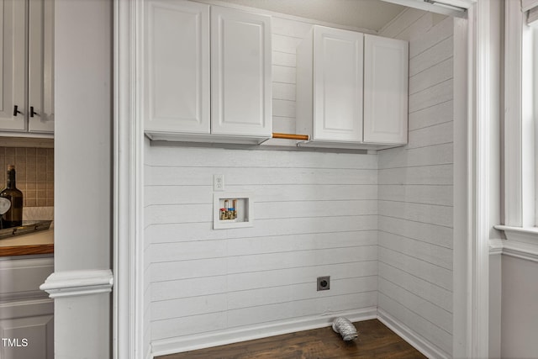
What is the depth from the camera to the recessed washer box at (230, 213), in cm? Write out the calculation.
Opposite edges: (212, 210), (253, 210)
True size across the line of sight ≈ 30.3 cm
Size in the image = 253 - 212 = 41 px
Focal length ≈ 290 px
Depth = focal length · true size / size in the image = 290 · 30.3 / 41 = 214.3 cm
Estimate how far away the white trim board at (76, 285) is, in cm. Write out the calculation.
Opposite edges: (39, 287), (112, 279)
True size across the line of sight ≈ 26.1 cm
Size in the image = √((112 - 39)² + (287 - 279)²) = 73 px
Depth = focal length · true size / size in the image = 290 · 26.1 / 73 = 103.7 cm
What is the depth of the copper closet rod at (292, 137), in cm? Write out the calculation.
Opposite edges: (272, 135), (309, 137)
True size across the line of sight ≈ 25.4 cm
Size in the image = √((309 - 272)² + (137 - 135)²) = 37 px
Depth = focal length · true size / size in the image = 290 · 25.4 / 37 = 199.1 cm
